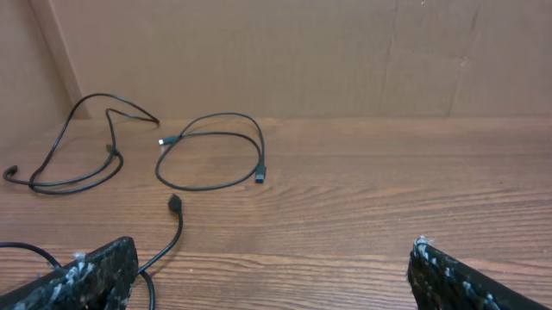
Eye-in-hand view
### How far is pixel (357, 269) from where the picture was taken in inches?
11.0 inches.

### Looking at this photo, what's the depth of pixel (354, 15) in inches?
20.4 inches.

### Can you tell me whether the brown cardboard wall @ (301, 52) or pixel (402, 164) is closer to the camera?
Pixel (402, 164).

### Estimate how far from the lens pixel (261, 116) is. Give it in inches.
24.7 inches.

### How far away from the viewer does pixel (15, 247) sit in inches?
12.7 inches.

